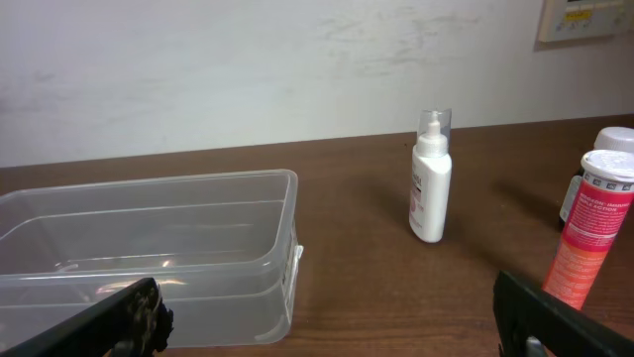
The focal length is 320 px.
To be level with the white pump bottle at column 430, row 157, the gripper must still advance 214 millimeters.
With the gripper as reference, the white pump bottle at column 430, row 157 sits to the right.
